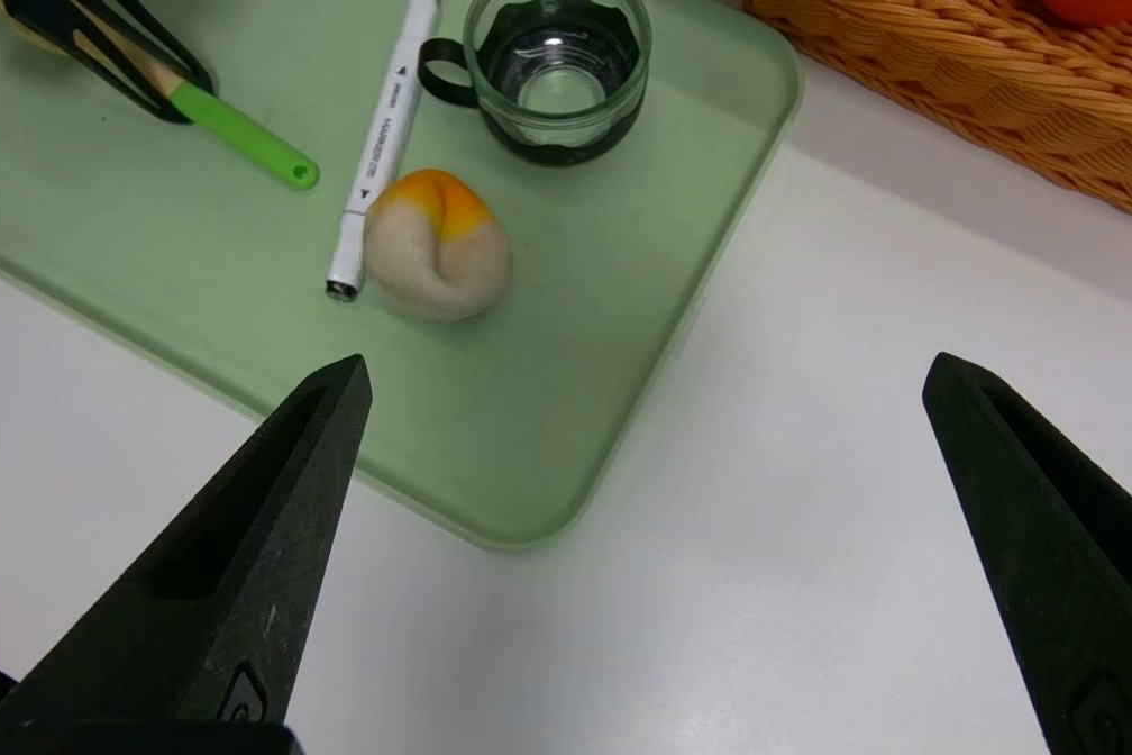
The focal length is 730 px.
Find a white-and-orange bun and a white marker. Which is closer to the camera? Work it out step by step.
White-and-orange bun: at (434, 245), depth: about 28.9 cm
White marker: at (399, 88), depth: about 33.2 cm
Depths: 28.9 < 33.2
Closer to the camera: white-and-orange bun
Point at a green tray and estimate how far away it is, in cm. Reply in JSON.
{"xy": [99, 200], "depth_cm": 33.7}
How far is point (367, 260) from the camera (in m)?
0.293
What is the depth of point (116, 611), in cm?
6.9
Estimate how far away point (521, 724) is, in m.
0.295
